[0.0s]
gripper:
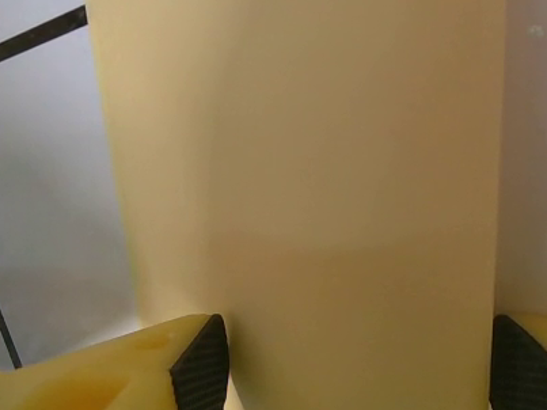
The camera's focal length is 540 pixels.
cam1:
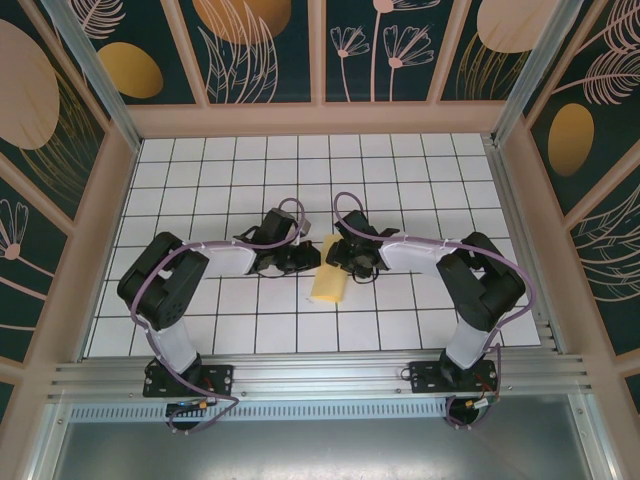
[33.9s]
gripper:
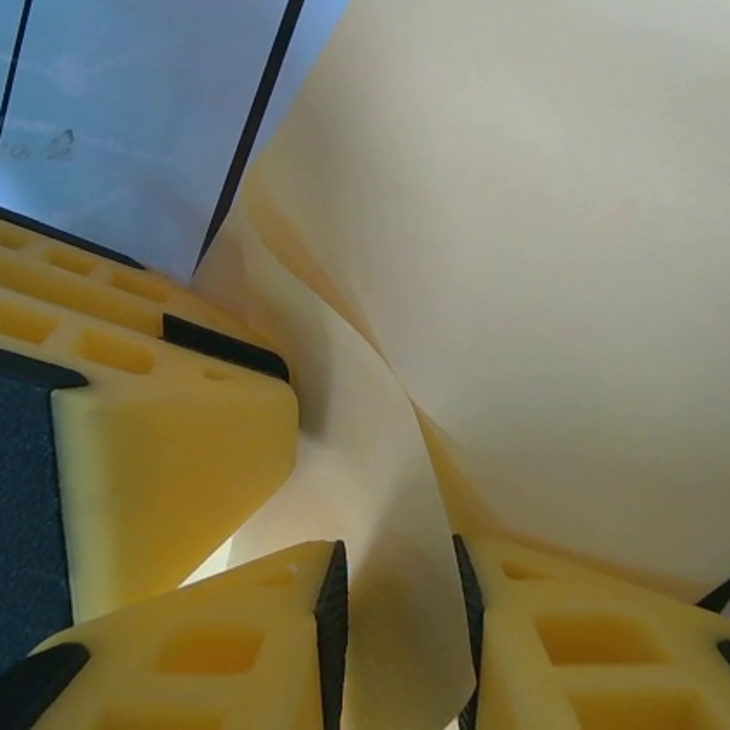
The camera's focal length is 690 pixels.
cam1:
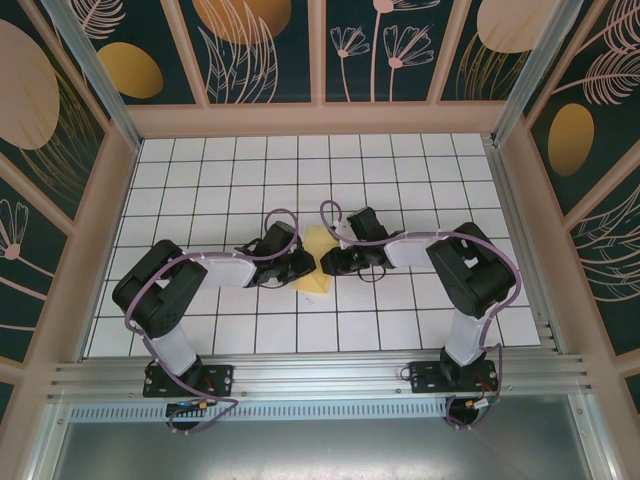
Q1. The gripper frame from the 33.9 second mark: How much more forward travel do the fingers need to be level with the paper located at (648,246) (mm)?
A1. 9

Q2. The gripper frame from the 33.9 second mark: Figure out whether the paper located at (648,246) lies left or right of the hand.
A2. right

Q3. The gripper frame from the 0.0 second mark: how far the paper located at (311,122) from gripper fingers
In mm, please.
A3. 39

